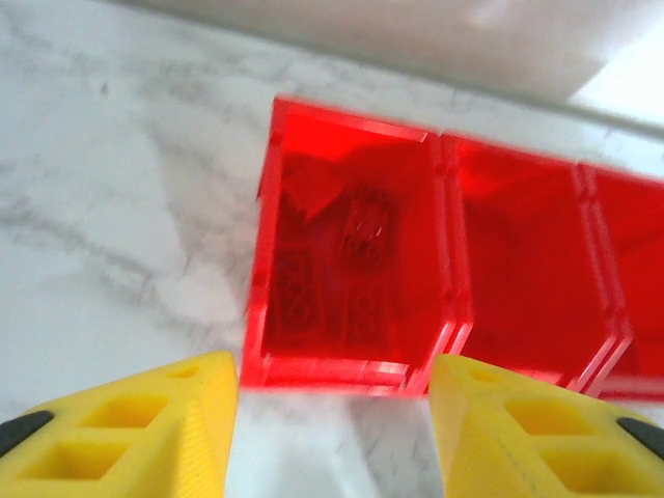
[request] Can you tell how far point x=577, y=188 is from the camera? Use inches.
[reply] 12.2 in.
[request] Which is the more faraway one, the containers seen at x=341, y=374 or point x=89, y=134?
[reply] Point x=89, y=134.
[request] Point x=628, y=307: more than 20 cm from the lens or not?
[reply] Yes.
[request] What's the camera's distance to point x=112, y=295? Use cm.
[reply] 26.9 cm.
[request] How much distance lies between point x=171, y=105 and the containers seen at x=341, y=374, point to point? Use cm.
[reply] 25.1 cm.
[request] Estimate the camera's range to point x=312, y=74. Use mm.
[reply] 383 mm.
